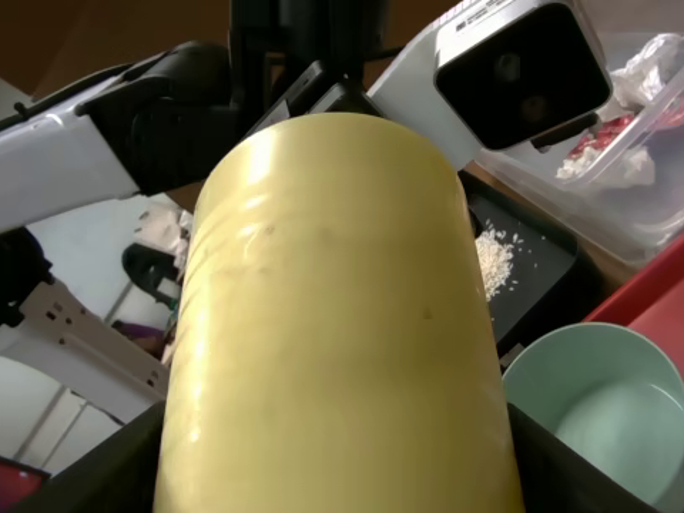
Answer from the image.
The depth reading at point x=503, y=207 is 0.492 m.
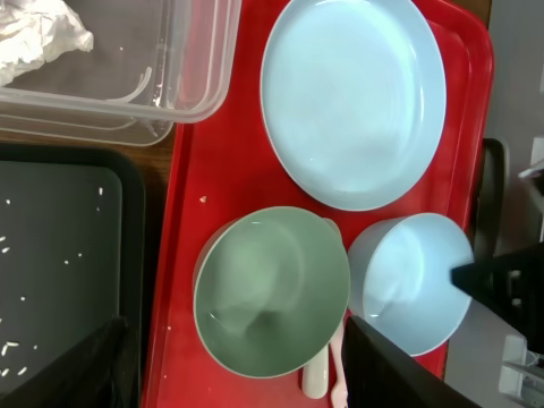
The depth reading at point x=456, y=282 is 0.325 m.
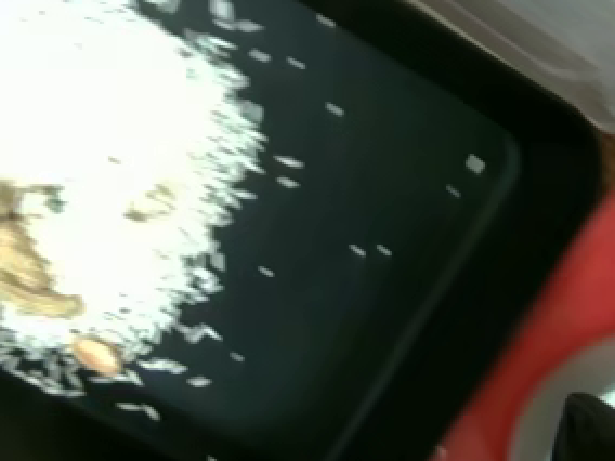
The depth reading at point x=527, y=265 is 0.233 m.
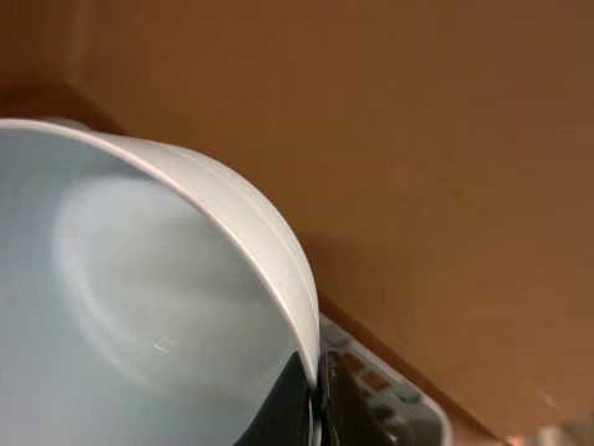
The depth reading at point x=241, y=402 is 0.139 m.
